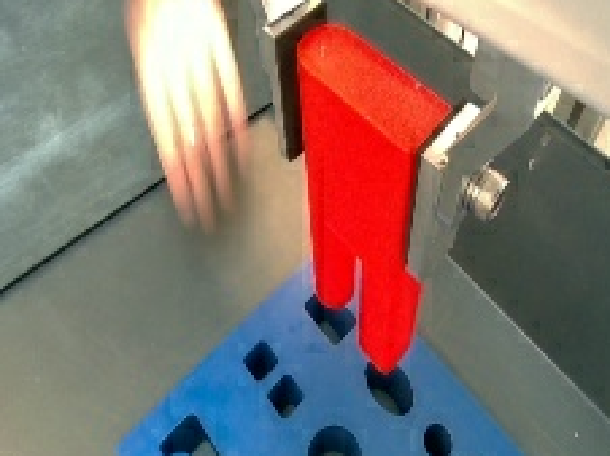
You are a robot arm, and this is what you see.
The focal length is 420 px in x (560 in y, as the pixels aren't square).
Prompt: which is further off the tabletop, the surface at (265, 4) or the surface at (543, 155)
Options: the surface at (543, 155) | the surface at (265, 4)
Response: the surface at (265, 4)

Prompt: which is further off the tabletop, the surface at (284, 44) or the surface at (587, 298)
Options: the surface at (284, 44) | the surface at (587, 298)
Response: the surface at (284, 44)

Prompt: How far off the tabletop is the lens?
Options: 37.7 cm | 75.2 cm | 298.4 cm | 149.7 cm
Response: 37.7 cm

